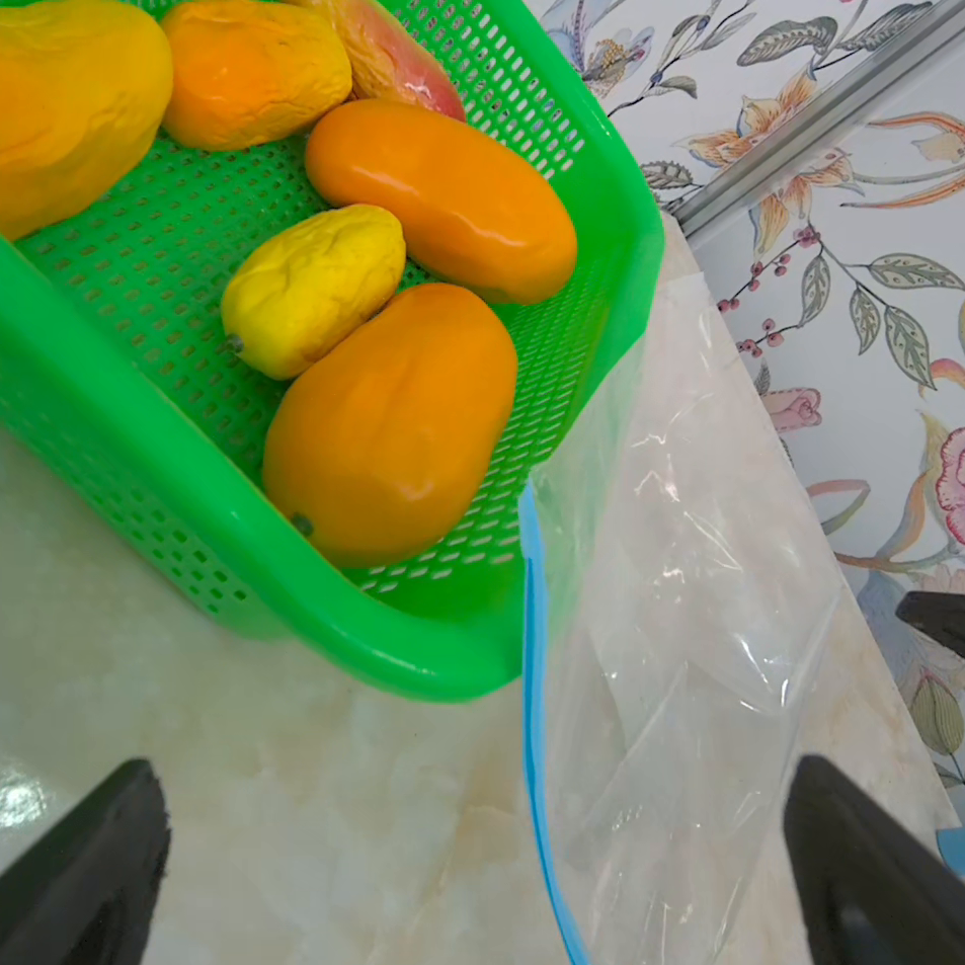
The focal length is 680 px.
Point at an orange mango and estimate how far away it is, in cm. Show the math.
Pixel: (383, 435)
Opposite edges: (328, 353), (473, 498)
Size in the image = √((473 - 328)² + (498 - 353)²) = 205 px
True size ≈ 6.5 cm
Depth = focal length · true size / size in the image = 680 · 6.5 / 205 = 21.6 cm
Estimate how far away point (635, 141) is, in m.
0.716
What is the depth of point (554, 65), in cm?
40.9
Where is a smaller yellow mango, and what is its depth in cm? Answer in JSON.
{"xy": [309, 288], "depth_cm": 23.8}
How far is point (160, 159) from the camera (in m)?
0.282
